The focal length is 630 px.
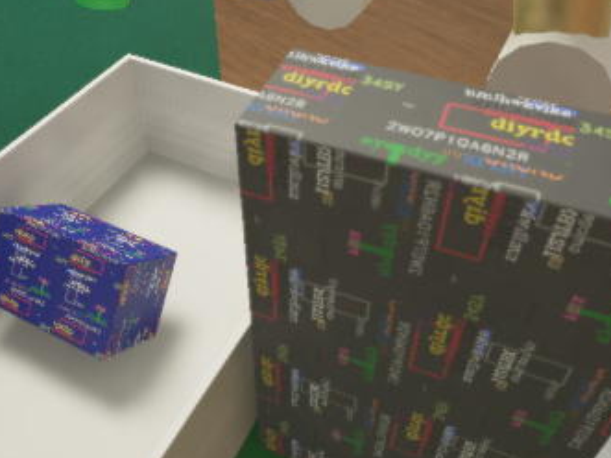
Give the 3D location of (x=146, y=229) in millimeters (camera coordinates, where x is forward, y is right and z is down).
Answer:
(600, -152, 1)

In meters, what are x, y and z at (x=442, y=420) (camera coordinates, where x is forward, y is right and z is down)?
(0.344, 0.072, 0.100)

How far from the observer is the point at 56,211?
1.684ft

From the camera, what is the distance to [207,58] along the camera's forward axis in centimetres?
101.5

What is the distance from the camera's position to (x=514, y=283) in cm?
25.3

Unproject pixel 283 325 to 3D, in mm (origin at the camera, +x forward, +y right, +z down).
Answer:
(339, -12, 51)

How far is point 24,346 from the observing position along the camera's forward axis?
511mm

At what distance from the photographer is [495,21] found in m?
2.621

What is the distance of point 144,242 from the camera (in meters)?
0.503

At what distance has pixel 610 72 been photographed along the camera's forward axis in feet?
1.479

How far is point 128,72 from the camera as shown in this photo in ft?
1.969

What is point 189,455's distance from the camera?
371 millimetres
